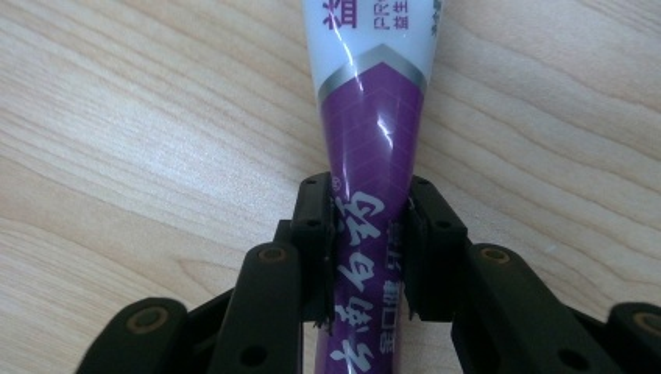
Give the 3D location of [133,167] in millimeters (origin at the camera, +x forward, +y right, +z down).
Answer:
(117, -68, -7)

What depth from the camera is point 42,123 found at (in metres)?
0.12

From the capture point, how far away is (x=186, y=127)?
113mm

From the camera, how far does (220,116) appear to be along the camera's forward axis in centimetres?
11.2

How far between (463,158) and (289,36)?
0.07 metres

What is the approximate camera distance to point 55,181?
0.391 feet

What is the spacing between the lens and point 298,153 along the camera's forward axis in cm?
11.3

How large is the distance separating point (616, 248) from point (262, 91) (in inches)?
5.05

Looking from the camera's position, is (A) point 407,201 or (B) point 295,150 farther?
(B) point 295,150

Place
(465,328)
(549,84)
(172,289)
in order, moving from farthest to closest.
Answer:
(172,289) > (549,84) > (465,328)

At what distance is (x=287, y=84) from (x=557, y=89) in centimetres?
8.4

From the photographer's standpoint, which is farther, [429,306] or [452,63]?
[452,63]

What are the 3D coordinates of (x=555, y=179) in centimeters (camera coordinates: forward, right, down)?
(10.9, 7.3, -0.2)

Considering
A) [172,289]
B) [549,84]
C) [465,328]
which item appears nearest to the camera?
[465,328]

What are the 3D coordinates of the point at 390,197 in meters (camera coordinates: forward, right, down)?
(0.081, 0.014, 0.003)

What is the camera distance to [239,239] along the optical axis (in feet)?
0.39

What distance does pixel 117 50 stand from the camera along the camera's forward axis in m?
0.11

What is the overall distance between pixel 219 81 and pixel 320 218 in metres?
0.06

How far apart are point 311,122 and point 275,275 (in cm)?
6.0

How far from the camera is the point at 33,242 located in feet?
0.41

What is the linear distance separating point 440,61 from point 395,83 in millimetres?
38

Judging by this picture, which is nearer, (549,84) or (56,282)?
(549,84)

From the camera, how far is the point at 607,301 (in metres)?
0.12
